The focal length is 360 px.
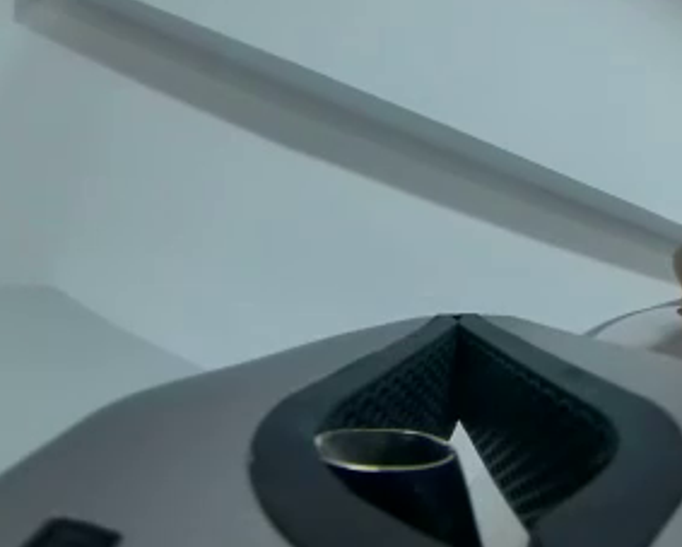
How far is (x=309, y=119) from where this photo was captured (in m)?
0.895

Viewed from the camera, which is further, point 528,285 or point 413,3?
point 528,285

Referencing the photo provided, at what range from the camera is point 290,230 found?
904mm

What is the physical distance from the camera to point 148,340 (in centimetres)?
90.2

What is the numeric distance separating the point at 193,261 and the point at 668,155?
53.99 inches

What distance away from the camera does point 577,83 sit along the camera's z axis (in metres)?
0.775

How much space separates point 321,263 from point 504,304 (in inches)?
18.88

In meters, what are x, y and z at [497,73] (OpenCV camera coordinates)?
(0.385, -0.497, 0.766)

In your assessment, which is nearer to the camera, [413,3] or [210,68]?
[413,3]

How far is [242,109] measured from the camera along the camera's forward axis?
2.921 ft

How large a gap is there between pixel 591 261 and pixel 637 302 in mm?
231

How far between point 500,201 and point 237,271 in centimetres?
68.9

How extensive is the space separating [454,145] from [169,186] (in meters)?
0.714

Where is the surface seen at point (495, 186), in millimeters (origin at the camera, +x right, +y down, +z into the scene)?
(412, -221, 912)

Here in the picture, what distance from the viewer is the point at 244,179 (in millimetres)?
896

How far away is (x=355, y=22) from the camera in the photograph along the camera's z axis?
2.466ft

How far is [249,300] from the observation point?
0.905 metres

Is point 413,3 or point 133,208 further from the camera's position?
point 133,208

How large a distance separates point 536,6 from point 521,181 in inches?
22.16

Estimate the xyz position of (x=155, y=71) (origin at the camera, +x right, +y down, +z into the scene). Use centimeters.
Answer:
(-53.0, -49.2, 88.3)

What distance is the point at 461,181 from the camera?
91.1 centimetres
